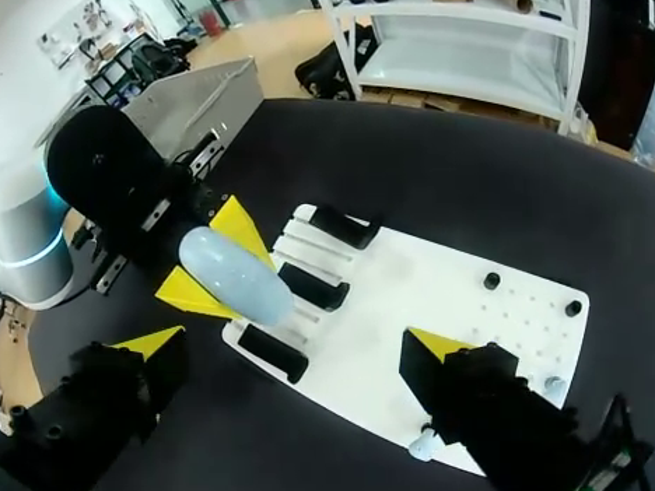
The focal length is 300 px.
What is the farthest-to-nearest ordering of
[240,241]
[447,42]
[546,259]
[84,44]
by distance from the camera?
[84,44] > [447,42] > [546,259] > [240,241]

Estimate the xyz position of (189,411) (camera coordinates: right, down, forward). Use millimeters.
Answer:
(-129, 164, 231)

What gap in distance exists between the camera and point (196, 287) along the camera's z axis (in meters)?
0.131

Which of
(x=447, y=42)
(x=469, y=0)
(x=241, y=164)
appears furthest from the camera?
(x=447, y=42)

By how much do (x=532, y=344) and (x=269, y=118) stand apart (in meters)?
0.432

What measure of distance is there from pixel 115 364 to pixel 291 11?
13.334 ft

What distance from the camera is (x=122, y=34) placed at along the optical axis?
2.598 meters

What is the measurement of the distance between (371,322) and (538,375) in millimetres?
146

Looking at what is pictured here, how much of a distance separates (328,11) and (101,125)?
4.553 ft

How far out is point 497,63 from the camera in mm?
1151

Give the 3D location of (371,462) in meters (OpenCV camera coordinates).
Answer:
(0.037, 0.164, 0.178)

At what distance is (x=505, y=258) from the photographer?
22.0 cm

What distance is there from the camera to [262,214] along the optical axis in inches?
12.57

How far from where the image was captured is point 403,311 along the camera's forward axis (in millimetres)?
224

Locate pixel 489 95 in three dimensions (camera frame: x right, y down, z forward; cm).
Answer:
(76.7, -67.5, 109.7)

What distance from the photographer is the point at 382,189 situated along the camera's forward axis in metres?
0.288

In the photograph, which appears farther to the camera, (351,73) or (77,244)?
(351,73)

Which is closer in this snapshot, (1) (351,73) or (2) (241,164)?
(2) (241,164)

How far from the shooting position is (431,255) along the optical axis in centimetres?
23.8

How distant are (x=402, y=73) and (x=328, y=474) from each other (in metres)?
1.606

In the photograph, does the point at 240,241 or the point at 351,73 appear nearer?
the point at 240,241

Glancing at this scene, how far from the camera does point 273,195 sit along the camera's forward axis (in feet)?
1.078

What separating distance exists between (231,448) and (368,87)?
1703 mm
